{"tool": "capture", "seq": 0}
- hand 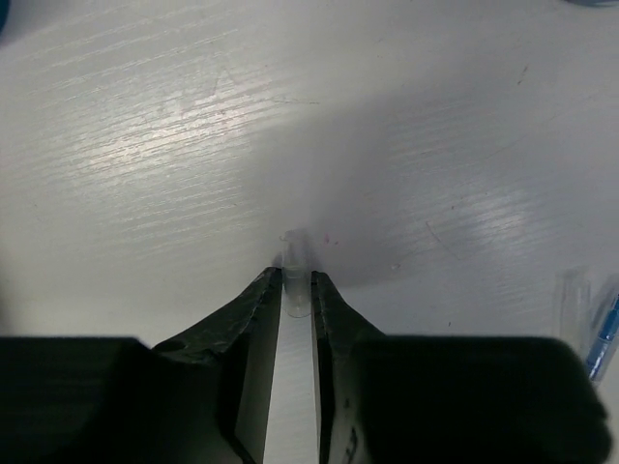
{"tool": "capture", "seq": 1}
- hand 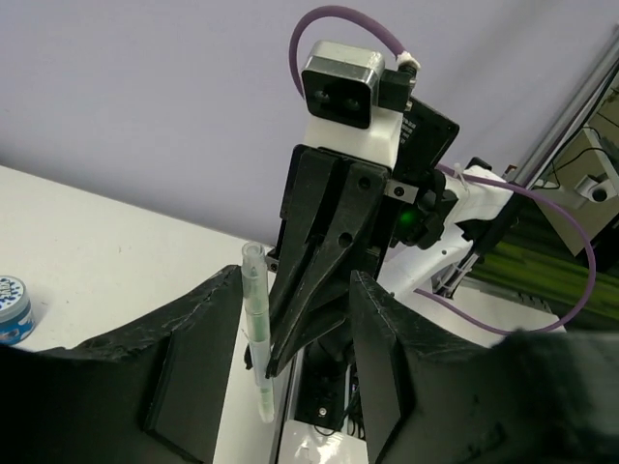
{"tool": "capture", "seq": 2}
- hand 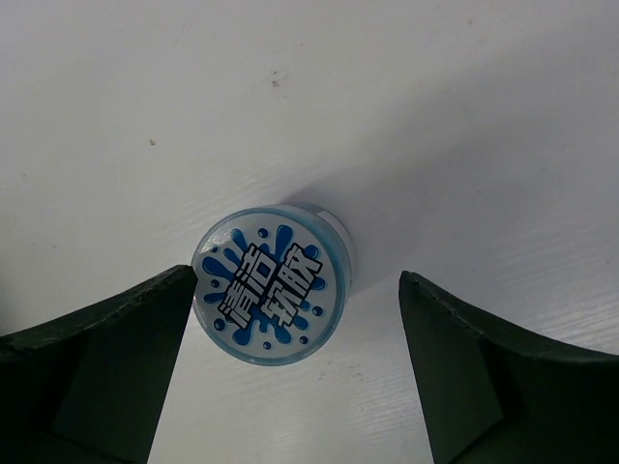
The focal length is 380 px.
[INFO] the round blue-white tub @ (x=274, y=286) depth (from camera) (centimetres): 14.8
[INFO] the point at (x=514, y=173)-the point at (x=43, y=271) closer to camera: point at (x=514, y=173)
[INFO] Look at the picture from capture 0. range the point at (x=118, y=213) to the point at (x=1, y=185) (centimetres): 4.3
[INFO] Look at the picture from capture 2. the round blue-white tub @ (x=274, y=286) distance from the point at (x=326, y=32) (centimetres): 14.2
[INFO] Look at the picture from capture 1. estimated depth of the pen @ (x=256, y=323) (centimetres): 16.2
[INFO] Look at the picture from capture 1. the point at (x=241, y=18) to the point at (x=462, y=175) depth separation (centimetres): 14.9
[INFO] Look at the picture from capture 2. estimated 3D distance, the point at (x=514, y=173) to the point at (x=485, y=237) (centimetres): 3.6
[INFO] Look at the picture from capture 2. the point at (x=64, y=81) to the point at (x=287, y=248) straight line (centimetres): 19.4
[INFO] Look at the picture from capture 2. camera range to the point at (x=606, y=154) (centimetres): 18.6
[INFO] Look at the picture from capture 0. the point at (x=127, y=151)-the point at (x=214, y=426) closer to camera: point at (x=214, y=426)
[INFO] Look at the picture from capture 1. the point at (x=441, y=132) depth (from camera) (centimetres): 28.6
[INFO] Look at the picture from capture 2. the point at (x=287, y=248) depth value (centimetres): 14.5
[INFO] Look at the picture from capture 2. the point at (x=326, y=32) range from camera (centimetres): 20.3
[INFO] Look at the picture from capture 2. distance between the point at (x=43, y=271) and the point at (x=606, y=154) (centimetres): 33.3
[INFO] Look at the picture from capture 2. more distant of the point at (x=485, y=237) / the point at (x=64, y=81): point at (x=64, y=81)
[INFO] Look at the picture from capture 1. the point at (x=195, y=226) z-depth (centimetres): 76.9
